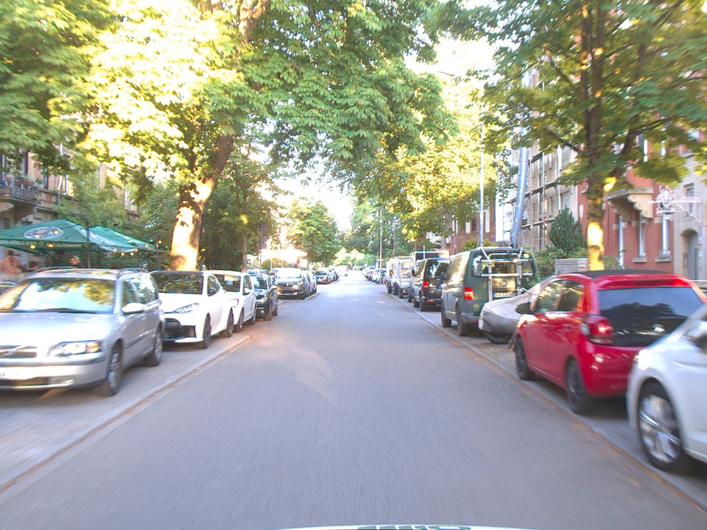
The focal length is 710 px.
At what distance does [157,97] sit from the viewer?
15701mm

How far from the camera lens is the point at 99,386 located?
8343 millimetres

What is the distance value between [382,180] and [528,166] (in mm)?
8612

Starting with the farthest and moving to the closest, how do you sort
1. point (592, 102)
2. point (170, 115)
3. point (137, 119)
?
1. point (170, 115)
2. point (137, 119)
3. point (592, 102)

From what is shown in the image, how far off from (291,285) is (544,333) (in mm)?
28946

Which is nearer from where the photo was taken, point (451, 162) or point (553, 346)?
point (553, 346)

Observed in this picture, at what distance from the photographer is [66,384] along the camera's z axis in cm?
779

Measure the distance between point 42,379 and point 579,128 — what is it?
39.7 feet

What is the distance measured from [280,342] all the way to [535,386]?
275 inches

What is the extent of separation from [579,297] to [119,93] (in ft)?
33.3

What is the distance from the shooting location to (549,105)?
582 inches

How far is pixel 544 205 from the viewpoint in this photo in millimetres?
41124

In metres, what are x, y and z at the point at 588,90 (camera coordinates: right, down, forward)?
(4.70, -3.31, 14.08)

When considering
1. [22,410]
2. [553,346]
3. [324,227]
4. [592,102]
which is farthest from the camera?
[324,227]

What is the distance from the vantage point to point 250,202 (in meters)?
33.3

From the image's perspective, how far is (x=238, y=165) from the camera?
30.9m

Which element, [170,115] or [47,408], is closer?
[47,408]

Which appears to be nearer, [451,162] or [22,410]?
[22,410]

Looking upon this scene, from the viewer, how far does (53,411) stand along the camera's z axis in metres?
7.71

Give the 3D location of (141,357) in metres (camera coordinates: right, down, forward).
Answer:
(-2.95, 1.23, 10.02)

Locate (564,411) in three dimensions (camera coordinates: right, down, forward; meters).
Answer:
(2.27, 1.50, 7.62)

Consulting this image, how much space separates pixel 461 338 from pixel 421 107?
7.58 m

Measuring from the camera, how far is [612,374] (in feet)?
23.2
